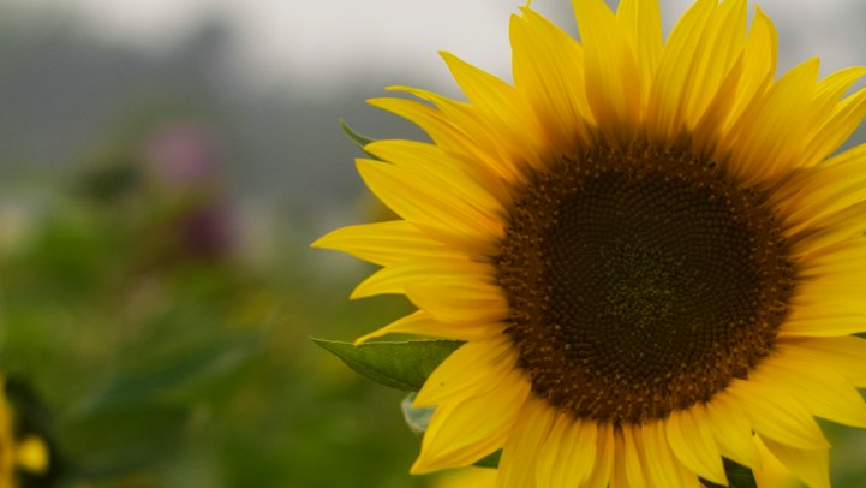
Estimate the distance between the camera and the sunflower brown disc near (640, 280).
Answer: approx. 71.0 centimeters
Let me know whether the sunflower brown disc near (640, 280) exceeds 3 centimeters in width. Return a boolean.
Answer: true
Can you measure the sunflower near (643, 261) to the sunflower brown disc near (640, 280)?
Answer: approx. 0.6 centimeters
